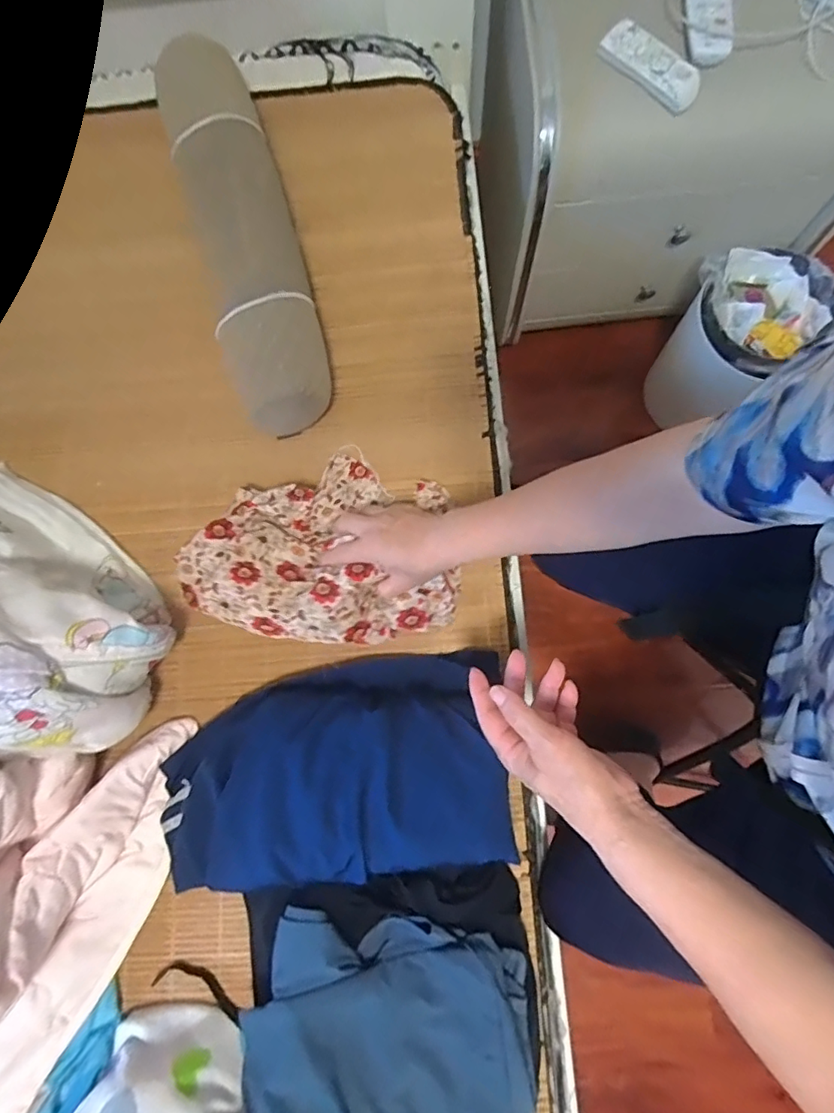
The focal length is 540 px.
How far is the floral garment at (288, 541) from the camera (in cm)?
58.3
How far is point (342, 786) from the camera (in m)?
0.487
